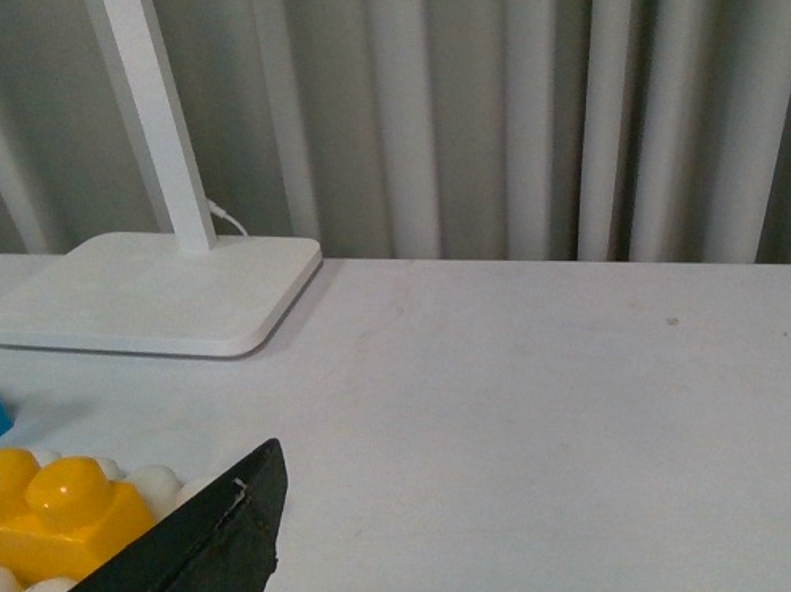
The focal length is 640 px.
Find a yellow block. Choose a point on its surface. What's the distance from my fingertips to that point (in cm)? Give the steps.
Where the fingertips would meet: at (534, 456), depth ~ 10.0 cm
Yellow block: at (58, 520), depth ~ 22.9 cm
Ahead = object depth - fingertip depth = 22.9 - 10.0 = 12.9 cm
Right of the fingertips ~ -16.2 cm
Down from the fingertips ~ 5.3 cm
Total distance = sqrt(ahead**2 + right**2 + down**2) = sqrt(12.9**2 + (-16.2)**2 + 5.3**2) = 21.4 cm
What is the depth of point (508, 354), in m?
0.43
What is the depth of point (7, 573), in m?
0.25
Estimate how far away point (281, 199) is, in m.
0.59
